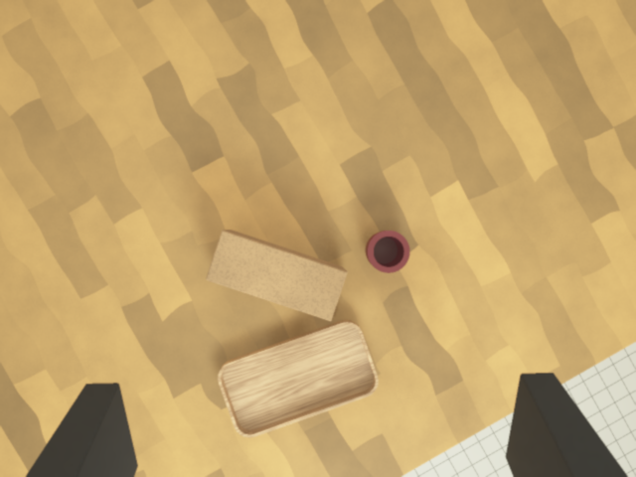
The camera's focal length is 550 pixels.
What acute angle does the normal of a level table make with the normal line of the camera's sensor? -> 2°
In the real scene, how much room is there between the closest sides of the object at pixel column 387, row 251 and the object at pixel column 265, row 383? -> 47 mm
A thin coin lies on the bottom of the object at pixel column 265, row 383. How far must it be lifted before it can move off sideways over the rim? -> 10 mm
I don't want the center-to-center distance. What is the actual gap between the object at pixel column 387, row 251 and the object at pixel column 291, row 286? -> 20 mm
